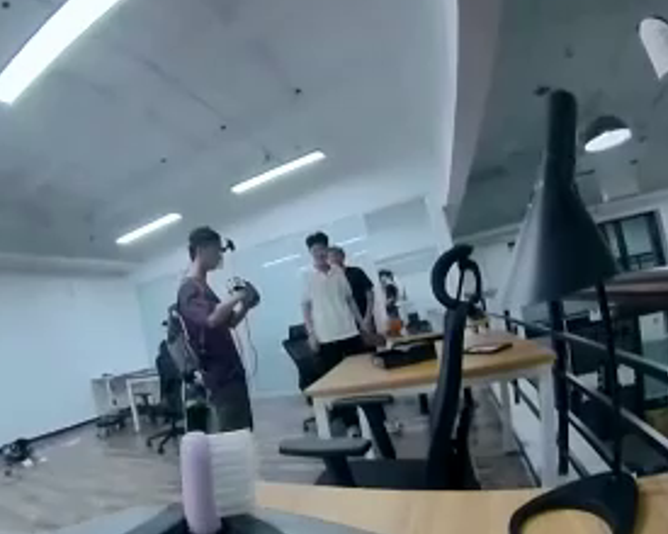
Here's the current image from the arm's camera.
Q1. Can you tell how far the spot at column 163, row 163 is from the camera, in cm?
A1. About 444.6 cm from the camera.

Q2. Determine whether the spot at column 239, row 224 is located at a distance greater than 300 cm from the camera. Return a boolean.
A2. true

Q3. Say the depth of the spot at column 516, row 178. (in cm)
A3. The camera is 578.0 cm from the spot at column 516, row 178.

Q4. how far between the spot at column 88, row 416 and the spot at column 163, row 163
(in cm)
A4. Somewhere around 382.2 cm.

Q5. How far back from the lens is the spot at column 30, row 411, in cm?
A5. I'd say 341.4 cm.

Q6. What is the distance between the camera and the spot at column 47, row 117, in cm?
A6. Its depth is about 275.5 cm.

